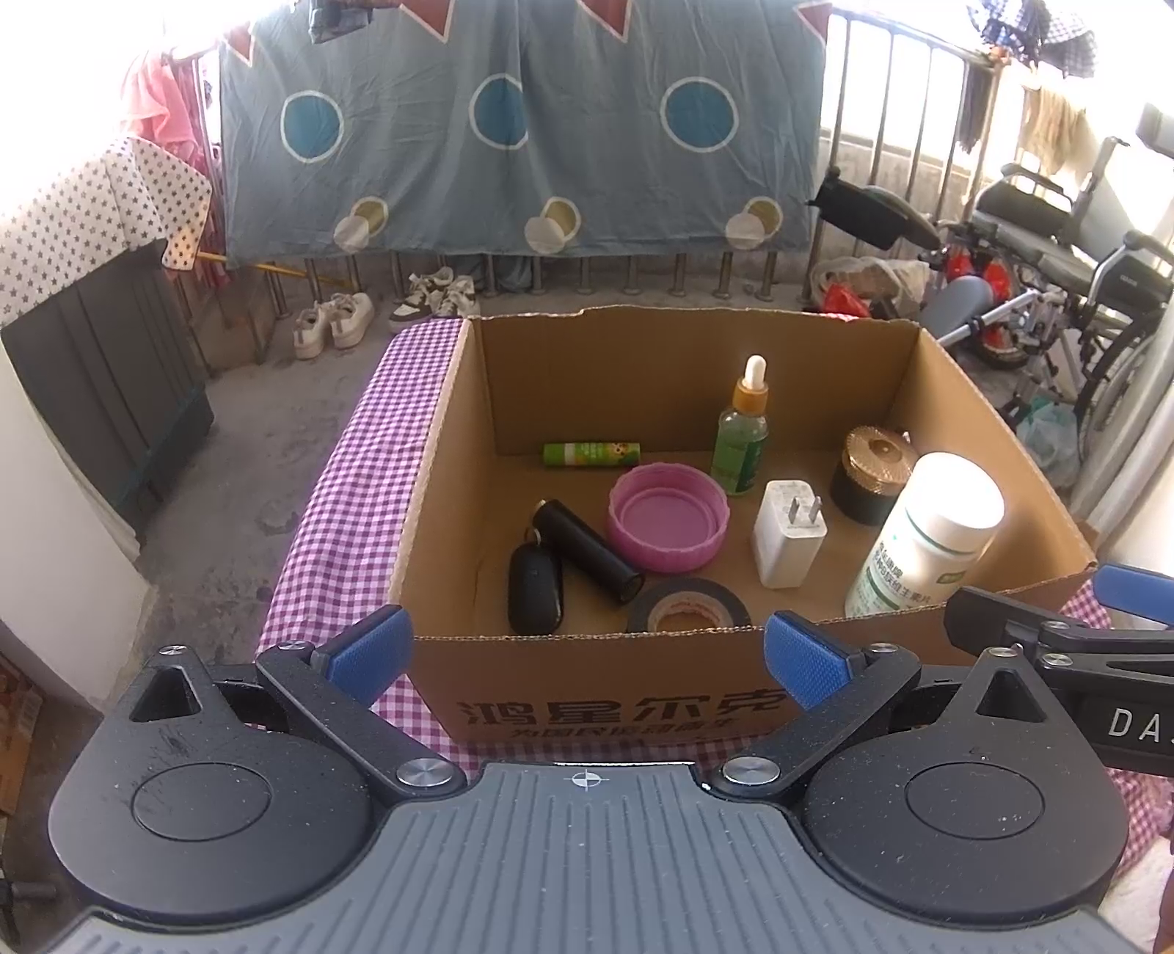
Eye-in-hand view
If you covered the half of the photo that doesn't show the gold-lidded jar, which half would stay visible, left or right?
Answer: Right
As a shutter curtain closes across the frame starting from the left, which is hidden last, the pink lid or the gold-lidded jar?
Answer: The gold-lidded jar
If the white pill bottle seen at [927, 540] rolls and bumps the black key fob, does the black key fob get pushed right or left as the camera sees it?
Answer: Left
